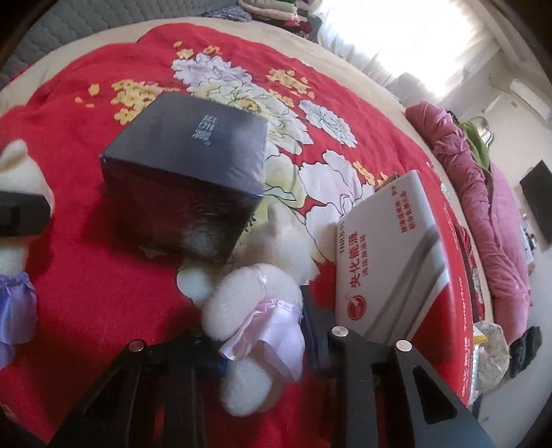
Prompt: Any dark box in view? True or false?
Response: True.

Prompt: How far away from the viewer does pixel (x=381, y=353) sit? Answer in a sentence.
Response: The range from the camera to pixel (x=381, y=353) is 6.7 centimeters.

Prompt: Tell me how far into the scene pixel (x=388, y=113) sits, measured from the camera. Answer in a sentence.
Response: In this image, the depth of pixel (x=388, y=113) is roughly 61.5 centimeters.

